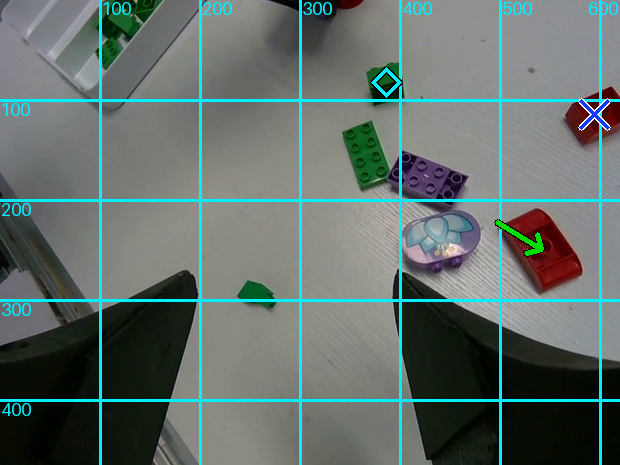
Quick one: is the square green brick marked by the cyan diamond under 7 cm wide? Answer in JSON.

{"result": true}

